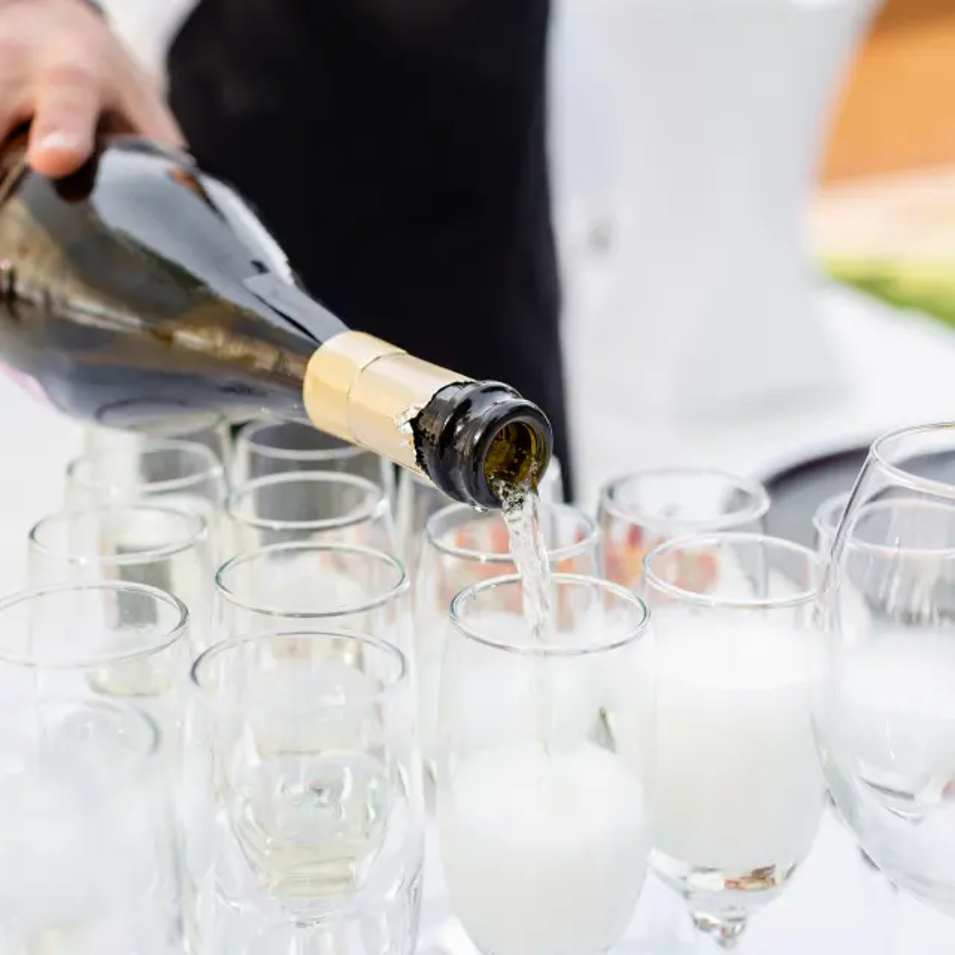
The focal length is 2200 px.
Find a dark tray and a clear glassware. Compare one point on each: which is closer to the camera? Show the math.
Dark tray: at (809, 491), depth ≈ 92.2 cm
Clear glassware: at (733, 721), depth ≈ 62.0 cm
Comparison: 62.0 < 92.2
Closer: clear glassware
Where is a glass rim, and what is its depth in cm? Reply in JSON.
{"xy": [312, 636], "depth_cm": 59.2}
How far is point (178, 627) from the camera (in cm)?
58.5
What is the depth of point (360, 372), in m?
0.617
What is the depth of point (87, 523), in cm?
70.0
